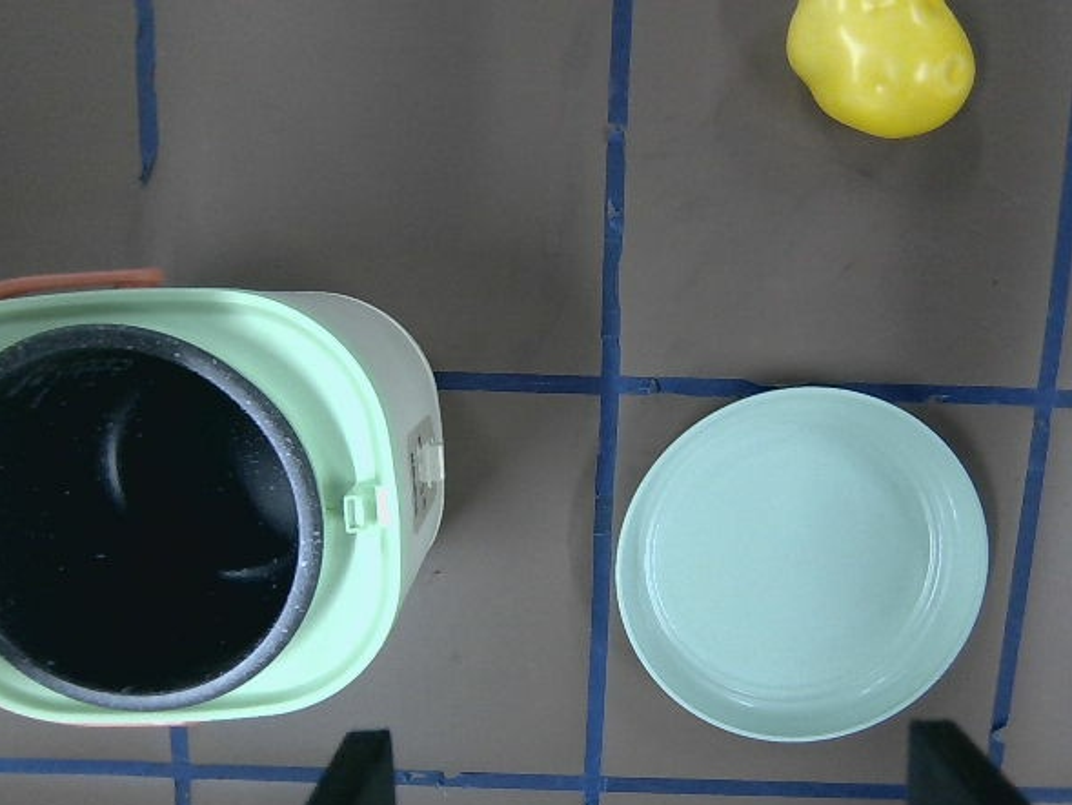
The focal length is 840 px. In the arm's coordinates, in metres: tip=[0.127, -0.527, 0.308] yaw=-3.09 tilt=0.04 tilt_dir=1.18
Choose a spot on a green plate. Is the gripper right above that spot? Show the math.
Green plate: at (803, 560)
Spot straight below the gripper: (614, 471)
Gap right in the image ≈ 0.105 m
Gap up in the image ≈ -0.053 m
Image right, in the arm's axes = (cos(yaw), sin(yaw)) = (cos(-3.09), sin(-3.09)) = (-0.999, -0.052)
Image up, in the arm's axes = (-sin(yaw), cos(yaw)) = (0.052, -0.999)
Move = gap right · image right + gap up · image up = 0.105 · (-0.999, -0.052) + (-0.053) · (0.052, -0.999) = (-0.108, 0.047) m
New position = tip + move = (0.127, -0.527) + (-0.108, 0.047) = (0.019, -0.480) m
Distance to move = √((-0.108)² + 0.047²) = 0.118 m
Lined up (within 0.02 m)? 0.118 ≥ 0.02, so no
